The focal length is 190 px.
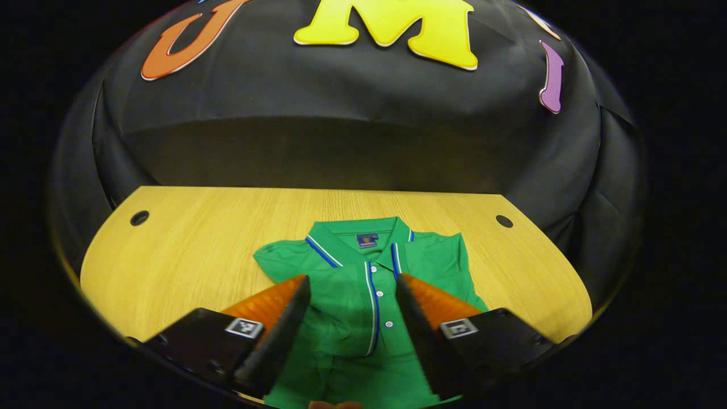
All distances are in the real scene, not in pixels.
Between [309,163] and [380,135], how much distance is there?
0.136 m

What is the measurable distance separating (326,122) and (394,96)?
0.120m

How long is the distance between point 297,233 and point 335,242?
68mm

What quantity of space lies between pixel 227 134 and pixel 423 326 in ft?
1.265

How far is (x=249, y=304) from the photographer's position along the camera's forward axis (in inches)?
3.32

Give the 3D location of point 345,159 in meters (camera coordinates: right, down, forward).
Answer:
(-0.030, -0.097, 0.312)

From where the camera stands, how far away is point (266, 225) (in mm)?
268

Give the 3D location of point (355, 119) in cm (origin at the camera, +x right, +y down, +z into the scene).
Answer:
(-1.0, -15.9, 25.9)

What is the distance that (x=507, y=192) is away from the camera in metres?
0.435

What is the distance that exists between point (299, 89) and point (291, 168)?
16.4 cm

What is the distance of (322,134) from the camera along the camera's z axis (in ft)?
0.891

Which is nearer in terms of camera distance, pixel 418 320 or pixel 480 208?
pixel 418 320

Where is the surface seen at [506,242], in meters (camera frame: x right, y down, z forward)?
(0.309, 0.085, 0.294)

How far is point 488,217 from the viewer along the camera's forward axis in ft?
1.175

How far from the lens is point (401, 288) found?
13.0cm

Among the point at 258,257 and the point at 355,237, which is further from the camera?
the point at 355,237

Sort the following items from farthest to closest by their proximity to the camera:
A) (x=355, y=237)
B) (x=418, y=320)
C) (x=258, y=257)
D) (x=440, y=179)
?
1. (x=440, y=179)
2. (x=355, y=237)
3. (x=258, y=257)
4. (x=418, y=320)

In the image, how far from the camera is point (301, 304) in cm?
11.0

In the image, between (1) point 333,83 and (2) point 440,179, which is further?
(2) point 440,179

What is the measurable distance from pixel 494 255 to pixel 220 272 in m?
0.448

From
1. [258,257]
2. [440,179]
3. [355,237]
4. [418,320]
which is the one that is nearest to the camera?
[418,320]

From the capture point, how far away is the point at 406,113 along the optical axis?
258 millimetres

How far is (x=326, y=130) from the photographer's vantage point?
0.877ft
